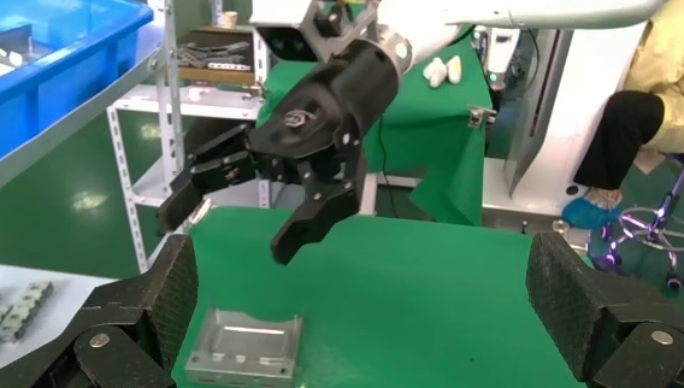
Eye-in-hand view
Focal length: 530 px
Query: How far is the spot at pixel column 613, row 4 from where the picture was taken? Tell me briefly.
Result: 15.7 inches.
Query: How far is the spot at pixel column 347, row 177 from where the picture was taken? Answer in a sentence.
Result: I'd estimate 13.6 inches.
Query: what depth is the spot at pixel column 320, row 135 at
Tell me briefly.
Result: Looks like 13.1 inches.
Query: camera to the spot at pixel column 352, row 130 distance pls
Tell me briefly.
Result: 13.6 inches.
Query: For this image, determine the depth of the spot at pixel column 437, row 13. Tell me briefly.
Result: Approximately 17.0 inches.
